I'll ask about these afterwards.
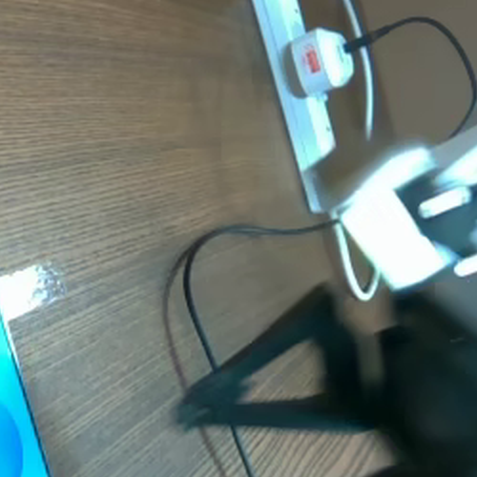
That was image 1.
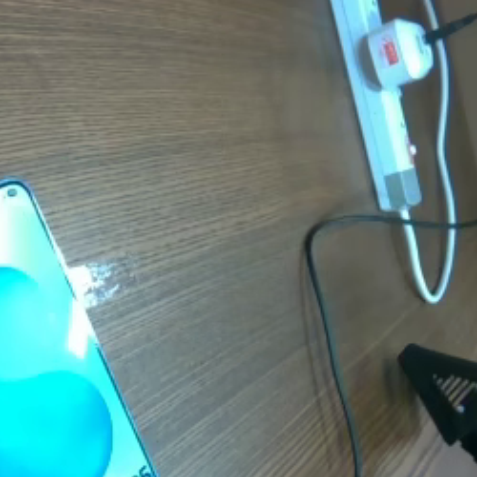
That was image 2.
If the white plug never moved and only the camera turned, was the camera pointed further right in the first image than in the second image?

yes

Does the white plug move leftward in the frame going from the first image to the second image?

no

